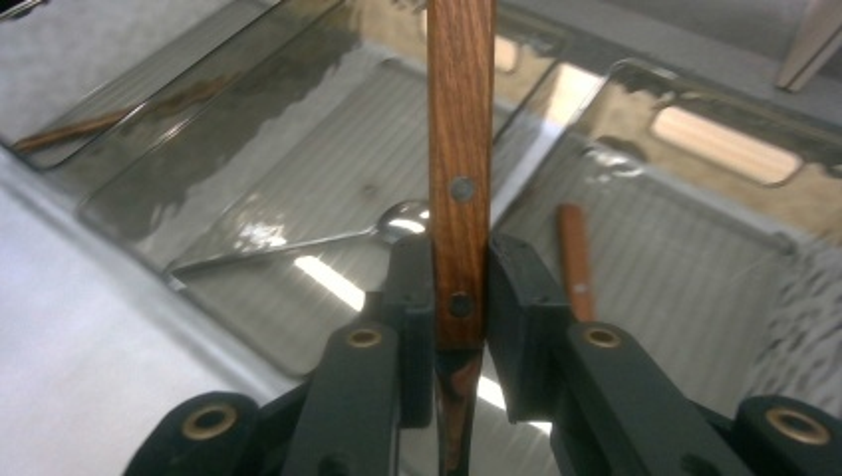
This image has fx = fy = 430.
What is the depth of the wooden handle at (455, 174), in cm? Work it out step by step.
Actual size ≈ 1.1 cm
Edges: (431, 174), (489, 174)
Apparent size = 489 - 431 = 58 px
Distance = focal length × actual size / apparent size = 430 × 1.1 / 58 = 8.2 cm
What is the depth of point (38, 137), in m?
0.332
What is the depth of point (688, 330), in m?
0.256
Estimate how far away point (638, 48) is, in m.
1.440
